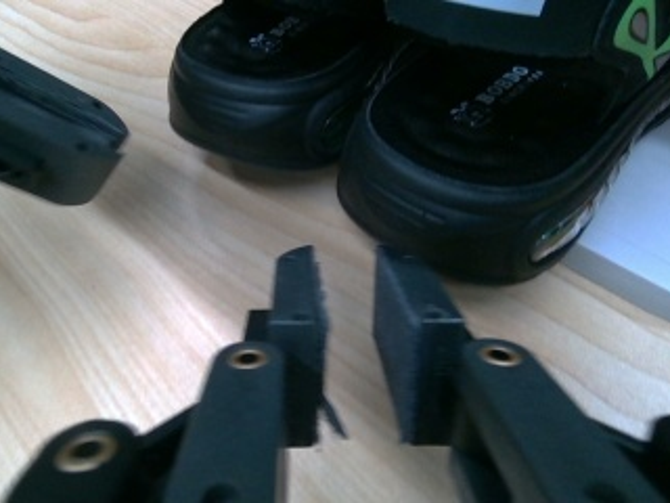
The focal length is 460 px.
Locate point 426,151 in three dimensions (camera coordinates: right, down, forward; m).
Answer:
(0.024, -0.026, 0.121)

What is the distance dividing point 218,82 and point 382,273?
84mm

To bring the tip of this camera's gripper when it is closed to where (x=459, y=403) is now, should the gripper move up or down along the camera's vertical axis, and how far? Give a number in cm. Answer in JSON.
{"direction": "down", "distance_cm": 1.8}

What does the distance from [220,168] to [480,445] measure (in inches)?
5.80

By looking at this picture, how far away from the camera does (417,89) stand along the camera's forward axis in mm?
134

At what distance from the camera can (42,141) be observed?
0.114 metres

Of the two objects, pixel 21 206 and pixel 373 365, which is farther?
pixel 21 206

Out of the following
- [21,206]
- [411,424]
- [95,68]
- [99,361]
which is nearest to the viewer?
[411,424]

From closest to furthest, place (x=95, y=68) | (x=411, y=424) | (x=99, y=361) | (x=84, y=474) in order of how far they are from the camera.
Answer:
(x=84, y=474) < (x=411, y=424) < (x=99, y=361) < (x=95, y=68)

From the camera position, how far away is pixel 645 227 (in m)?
0.149

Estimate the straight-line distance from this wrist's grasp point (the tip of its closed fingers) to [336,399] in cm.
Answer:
4.1

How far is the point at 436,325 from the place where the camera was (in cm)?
7.6

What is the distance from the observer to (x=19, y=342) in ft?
0.476

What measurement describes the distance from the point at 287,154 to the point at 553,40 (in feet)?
0.273

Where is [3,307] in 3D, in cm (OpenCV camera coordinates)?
(-11.7, 2.0, 15.3)

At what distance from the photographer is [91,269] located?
0.524 feet

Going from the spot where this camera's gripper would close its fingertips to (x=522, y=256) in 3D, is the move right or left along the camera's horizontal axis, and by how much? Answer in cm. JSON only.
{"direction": "right", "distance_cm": 4.7}

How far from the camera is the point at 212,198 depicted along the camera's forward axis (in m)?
0.175

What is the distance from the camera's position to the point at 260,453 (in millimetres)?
52

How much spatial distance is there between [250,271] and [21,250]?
0.091 meters

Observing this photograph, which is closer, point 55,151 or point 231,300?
point 55,151

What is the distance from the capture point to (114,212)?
174mm

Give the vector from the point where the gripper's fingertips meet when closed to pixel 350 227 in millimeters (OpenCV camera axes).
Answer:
(4, -15, 52)

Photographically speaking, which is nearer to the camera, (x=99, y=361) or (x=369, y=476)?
(x=369, y=476)

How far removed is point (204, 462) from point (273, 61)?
0.412 feet

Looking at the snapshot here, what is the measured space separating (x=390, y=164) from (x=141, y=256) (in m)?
0.098

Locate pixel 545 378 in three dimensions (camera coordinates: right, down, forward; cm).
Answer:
(3.0, 1.8, 6.6)
